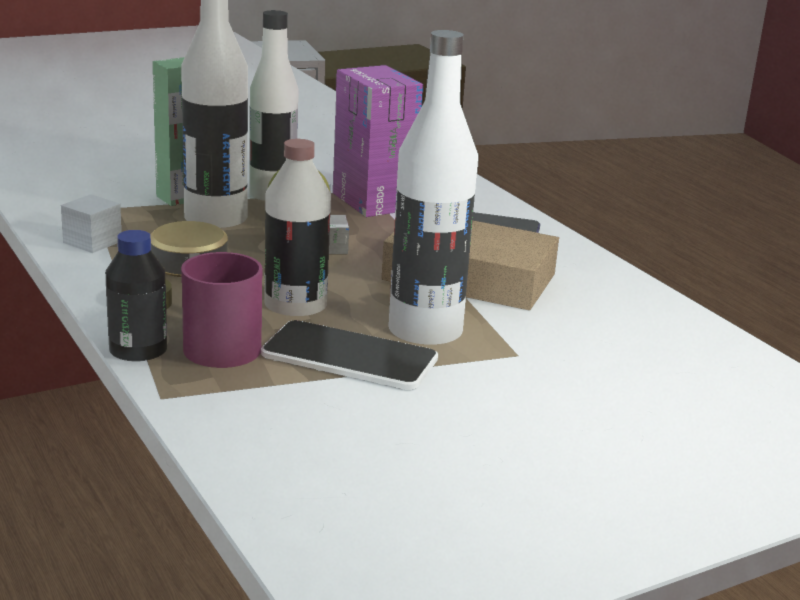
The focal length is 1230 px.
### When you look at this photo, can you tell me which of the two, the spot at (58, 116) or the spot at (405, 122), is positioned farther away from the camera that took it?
The spot at (58, 116).

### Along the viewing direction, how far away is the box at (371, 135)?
148 centimetres.

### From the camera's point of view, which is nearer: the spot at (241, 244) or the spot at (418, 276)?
The spot at (418, 276).

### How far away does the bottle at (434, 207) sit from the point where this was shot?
116 centimetres.

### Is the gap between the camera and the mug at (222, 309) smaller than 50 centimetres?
No.

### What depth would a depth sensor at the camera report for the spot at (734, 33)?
432 centimetres.

